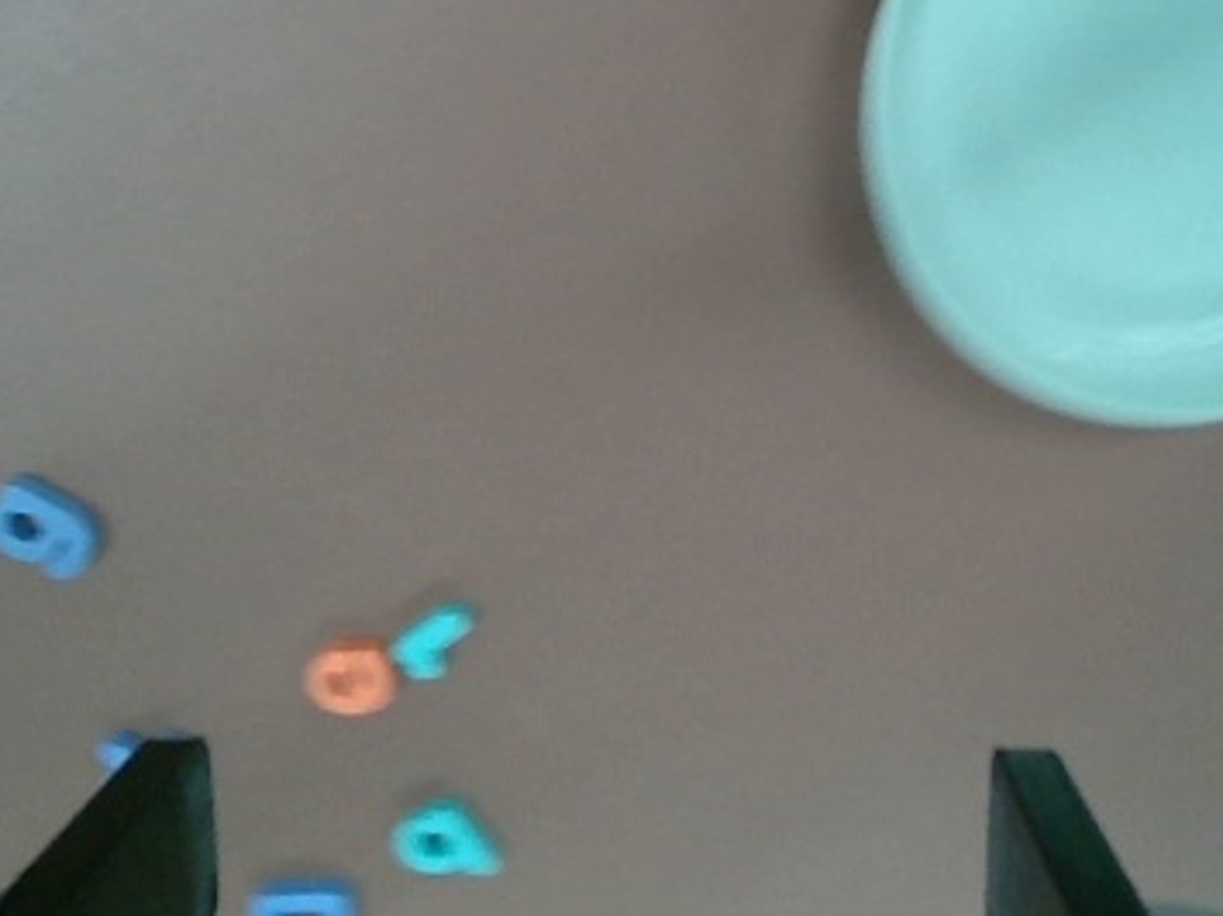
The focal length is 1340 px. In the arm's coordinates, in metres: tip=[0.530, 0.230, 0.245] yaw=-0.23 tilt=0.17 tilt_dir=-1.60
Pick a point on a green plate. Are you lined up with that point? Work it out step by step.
Green plate: pixel (1210, 91)
Where the gripper would land: (626, 260)
Offset right in the picture ≈ 0.175 m
Offset up in the picture ≈ 0.049 m
Picture right, in the arm's axes = (cos(yaw), sin(yaw)) = (cos(-0.23), sin(-0.23)) = (0.974, -0.228)
Picture up, in the arm's axes = (-sin(yaw), cos(yaw)) = (0.228, 0.974)
Move = offset right × picture right + offset up × picture up = 0.175 × (0.974, -0.228) + 0.049 × (0.228, 0.974) = (0.182, 0.008) m
Target = tip + move = (0.530, 0.230) + (0.182, 0.008) = (0.712, 0.238) m
Distance to move = √(0.182² + 0.008²) = 0.182 m
Lined up (within 0.02 m)? 0.182 ≥ 0.02, so no
